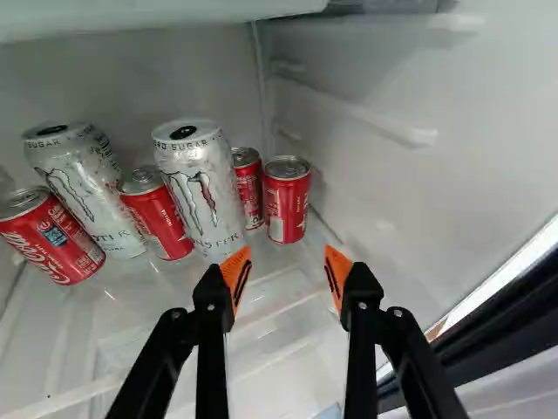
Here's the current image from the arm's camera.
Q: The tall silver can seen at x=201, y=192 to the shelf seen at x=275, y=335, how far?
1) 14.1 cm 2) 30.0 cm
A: 2) 30.0 cm
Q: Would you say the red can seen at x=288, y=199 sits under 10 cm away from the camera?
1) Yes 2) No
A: 2) No
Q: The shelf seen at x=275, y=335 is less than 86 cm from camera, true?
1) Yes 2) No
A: 1) Yes
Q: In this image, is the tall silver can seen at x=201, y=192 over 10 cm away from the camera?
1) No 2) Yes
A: 2) Yes
